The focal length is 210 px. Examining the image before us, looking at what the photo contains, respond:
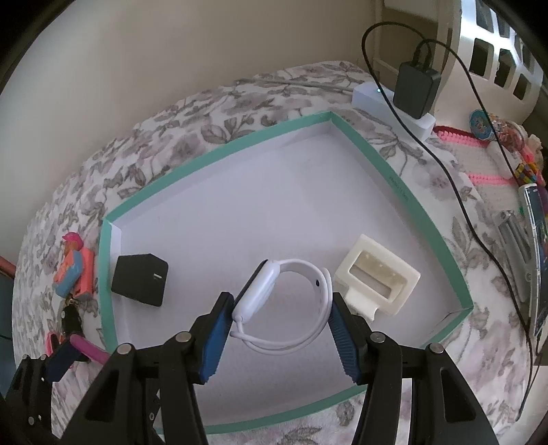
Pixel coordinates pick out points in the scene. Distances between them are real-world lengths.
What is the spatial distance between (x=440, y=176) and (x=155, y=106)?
54.4 cm

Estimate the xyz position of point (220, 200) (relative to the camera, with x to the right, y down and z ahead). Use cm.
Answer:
(-5.5, -4.0, 19.8)

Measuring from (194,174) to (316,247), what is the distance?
14.5 cm

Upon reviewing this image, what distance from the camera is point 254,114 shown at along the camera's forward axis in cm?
24.1

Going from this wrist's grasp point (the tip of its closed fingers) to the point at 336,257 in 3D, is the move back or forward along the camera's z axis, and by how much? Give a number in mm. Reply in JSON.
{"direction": "forward", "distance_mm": 29}

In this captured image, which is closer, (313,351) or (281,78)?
(313,351)

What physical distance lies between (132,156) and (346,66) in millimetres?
444

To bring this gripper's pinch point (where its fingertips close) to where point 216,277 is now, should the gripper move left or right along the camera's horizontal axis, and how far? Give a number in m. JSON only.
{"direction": "left", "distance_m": 0.052}

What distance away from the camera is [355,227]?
0.165 meters

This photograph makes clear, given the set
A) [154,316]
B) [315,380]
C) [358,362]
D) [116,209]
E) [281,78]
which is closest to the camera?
[358,362]

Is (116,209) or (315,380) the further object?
(116,209)

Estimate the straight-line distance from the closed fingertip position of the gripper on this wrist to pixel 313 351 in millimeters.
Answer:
48

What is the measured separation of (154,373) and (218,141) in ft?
0.842

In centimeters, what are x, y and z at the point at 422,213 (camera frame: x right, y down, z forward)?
(11.3, -2.1, 13.5)

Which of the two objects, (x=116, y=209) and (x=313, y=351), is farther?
(x=116, y=209)

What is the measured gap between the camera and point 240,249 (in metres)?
0.174

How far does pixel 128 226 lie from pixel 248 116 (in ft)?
0.677

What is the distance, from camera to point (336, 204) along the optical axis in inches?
6.95

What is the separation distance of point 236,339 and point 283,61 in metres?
0.504

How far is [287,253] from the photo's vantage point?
0.545ft

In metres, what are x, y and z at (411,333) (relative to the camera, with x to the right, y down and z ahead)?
(0.100, 0.069, 0.124)

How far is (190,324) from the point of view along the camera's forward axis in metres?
0.154

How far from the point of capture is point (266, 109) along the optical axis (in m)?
0.255

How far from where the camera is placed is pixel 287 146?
21.3cm

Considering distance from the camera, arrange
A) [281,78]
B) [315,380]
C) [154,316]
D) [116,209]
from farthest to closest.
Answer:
[281,78], [116,209], [154,316], [315,380]

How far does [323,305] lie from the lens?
0.355ft

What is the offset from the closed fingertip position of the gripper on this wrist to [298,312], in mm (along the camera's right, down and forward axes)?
(14, 15, 18)
